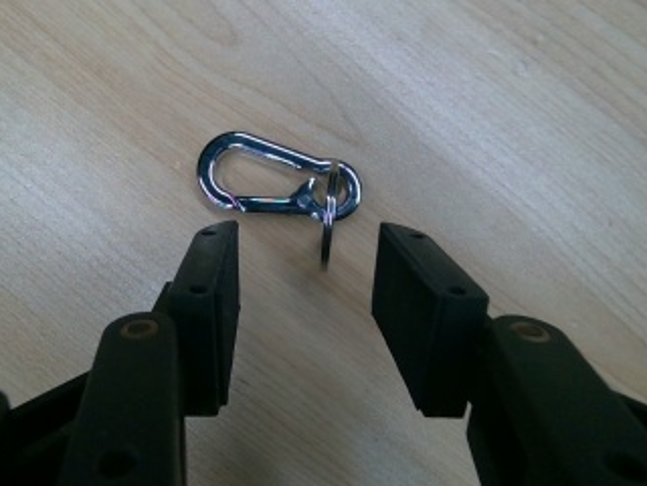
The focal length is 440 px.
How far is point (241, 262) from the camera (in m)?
0.134
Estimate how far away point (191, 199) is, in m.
0.134
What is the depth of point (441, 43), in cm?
13.1
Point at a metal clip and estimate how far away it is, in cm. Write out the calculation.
Location: (300, 203)
Endpoints: (209, 143), (343, 218)
Size in pixels = √((343 − 209)² + (218 − 143)²) = 154 px
Actual size ≈ 4.6 cm
Depth = focal length × actual size ÷ size in pixels = 440 × 4.6 ÷ 154 = 13.1 cm
